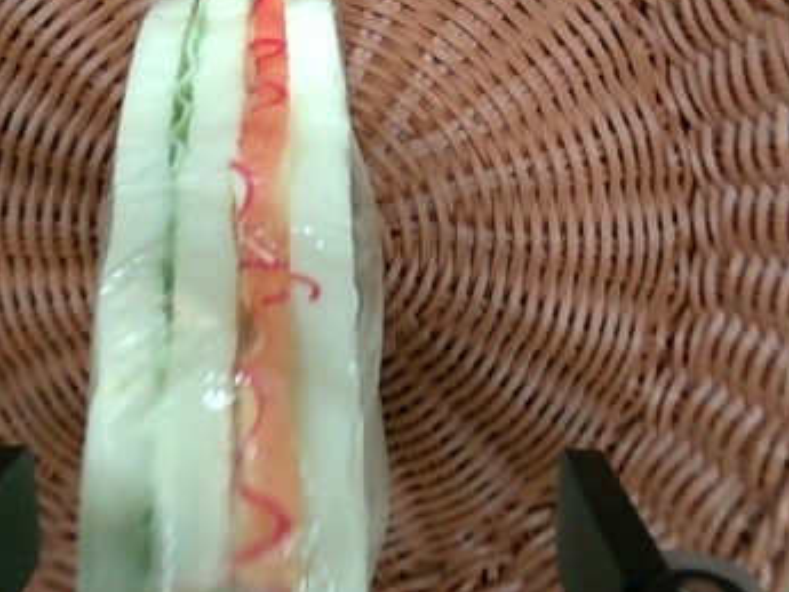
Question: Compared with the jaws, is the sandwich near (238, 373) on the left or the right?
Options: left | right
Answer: left

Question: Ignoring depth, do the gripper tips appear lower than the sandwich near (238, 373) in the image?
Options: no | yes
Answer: yes

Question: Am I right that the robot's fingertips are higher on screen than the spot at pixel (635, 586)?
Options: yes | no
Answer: yes

